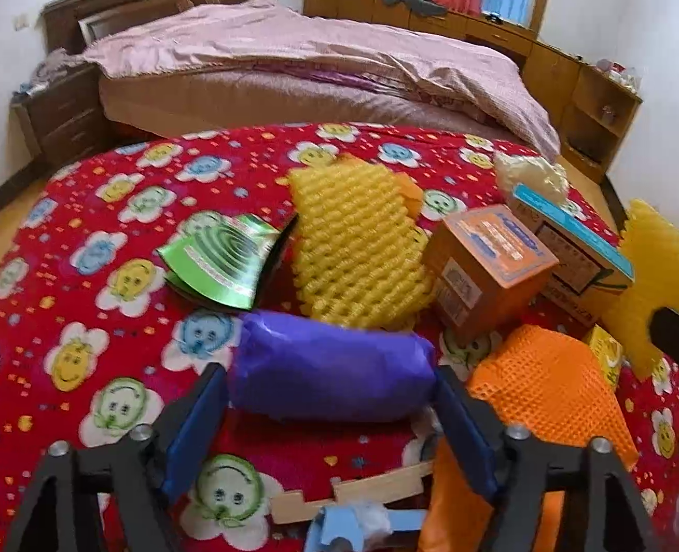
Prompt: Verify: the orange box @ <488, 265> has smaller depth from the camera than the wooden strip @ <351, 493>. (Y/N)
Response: N

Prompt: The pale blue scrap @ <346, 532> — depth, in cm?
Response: Approximately 6.8 cm.

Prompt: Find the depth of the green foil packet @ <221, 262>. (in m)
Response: 0.150 m, roughly.

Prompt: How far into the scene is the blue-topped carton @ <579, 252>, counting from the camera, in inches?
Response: Estimated at 5.4 in.

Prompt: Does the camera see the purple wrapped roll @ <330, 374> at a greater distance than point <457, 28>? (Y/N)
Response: N

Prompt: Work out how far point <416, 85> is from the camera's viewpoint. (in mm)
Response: It's about 672 mm away.

